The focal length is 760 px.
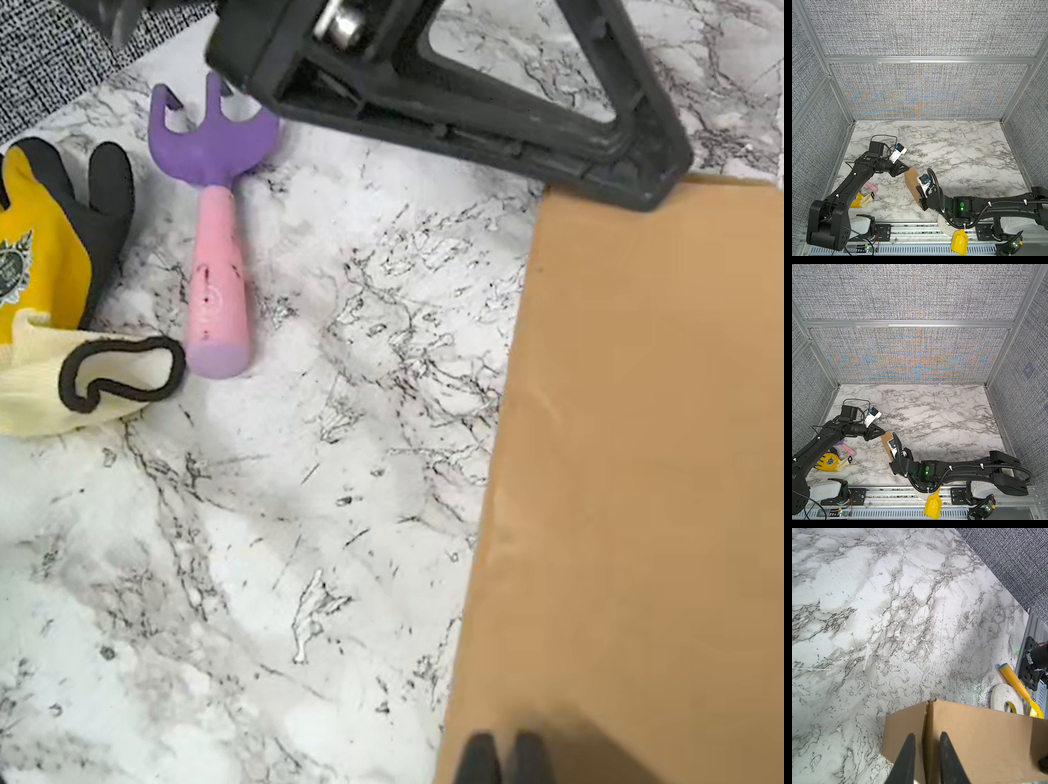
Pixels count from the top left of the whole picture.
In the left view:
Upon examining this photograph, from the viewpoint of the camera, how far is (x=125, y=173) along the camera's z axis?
412mm

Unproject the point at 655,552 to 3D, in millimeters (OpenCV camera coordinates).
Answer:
(40, 23, 112)

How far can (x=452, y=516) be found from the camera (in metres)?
0.29

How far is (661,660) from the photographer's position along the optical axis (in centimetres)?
10.4

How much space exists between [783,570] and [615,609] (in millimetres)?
26

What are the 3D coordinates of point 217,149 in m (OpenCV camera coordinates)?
(-0.089, -0.122, 0.418)

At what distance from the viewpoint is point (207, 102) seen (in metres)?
0.44

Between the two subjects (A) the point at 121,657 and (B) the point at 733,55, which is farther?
(B) the point at 733,55

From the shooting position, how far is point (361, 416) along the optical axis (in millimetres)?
328

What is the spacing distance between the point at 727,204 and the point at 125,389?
265mm

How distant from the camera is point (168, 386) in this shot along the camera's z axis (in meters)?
0.35

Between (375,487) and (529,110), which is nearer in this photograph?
(529,110)

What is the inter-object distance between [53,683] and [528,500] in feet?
0.79

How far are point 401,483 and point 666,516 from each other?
0.20 m

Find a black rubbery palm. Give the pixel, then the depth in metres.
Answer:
(99, 239), 0.391 metres

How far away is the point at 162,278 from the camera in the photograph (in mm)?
400

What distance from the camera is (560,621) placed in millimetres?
110
